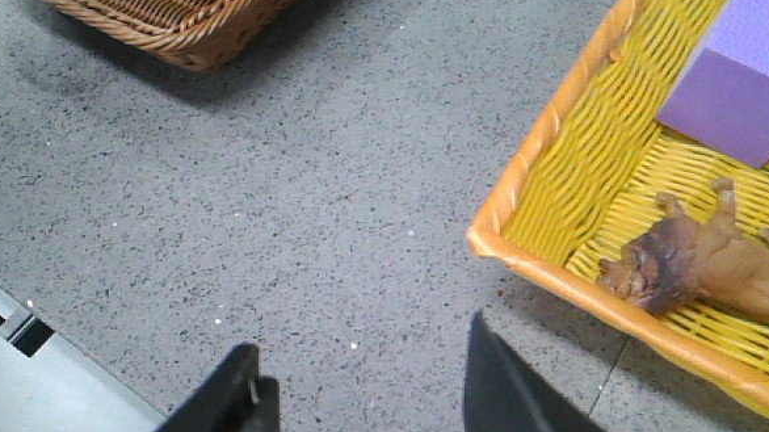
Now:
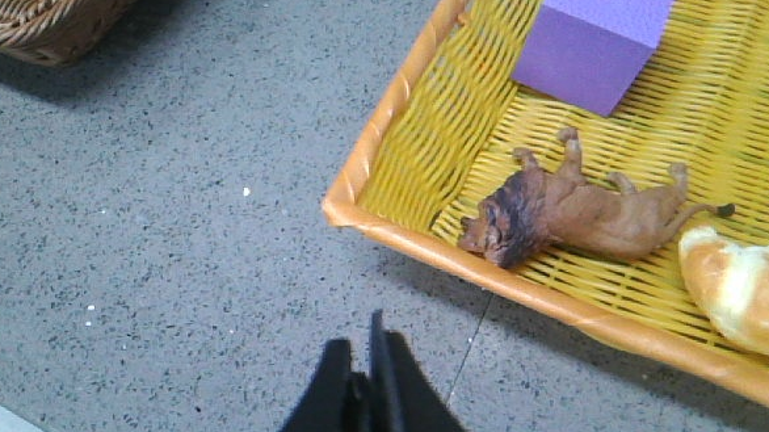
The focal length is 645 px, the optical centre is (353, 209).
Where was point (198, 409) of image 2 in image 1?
[318, 419]
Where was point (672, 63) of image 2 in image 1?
out of view
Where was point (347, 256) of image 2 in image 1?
[472, 285]
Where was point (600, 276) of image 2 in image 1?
[746, 337]
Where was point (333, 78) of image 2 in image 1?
[466, 103]
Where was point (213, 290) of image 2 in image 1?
[337, 303]
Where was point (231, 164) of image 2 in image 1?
[360, 181]
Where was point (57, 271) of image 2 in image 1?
[190, 267]
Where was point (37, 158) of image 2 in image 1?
[178, 157]
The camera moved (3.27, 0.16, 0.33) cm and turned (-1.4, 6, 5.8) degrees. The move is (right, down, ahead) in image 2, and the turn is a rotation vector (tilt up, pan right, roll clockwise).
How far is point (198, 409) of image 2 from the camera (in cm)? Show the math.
Match in image 1: (318, 419)
Lens distortion: small
Corrected for the turn = (318, 419) rotated by (1.4, -6, -5.8) degrees = (271, 409)
Shift in x = 271 − 198 = 73 px
Pixels from centre = 271 − 353 = -82 px
Depth = (focal length × move right − pixels from centre × move ahead) / shift = (645 × 3.27 − (-82) × 0.33) / 73 = (2109.15 − (-27.06)) / 73 = 2136.21 / 73 = 29.3 cm
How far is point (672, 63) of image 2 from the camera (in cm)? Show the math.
Match in image 1: out of view, so can't triangulate
Depth by eye ≈ 38.7 cm
